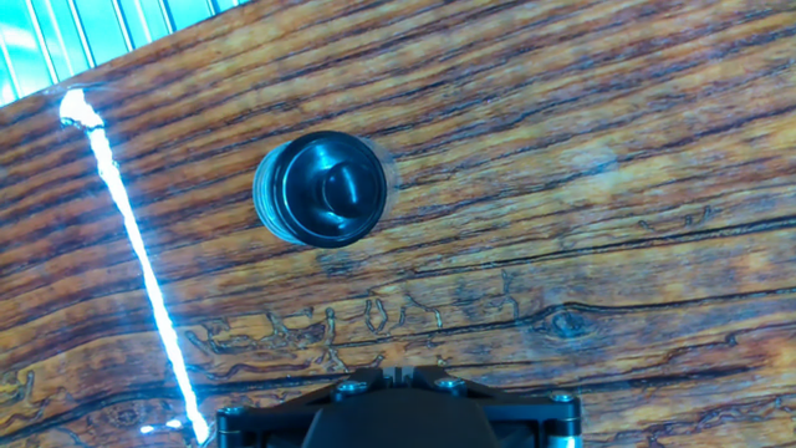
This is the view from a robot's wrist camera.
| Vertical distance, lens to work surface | 15.5 inches |
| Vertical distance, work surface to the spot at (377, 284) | 0.0 inches |
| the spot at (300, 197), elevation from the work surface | 4.7 inches |
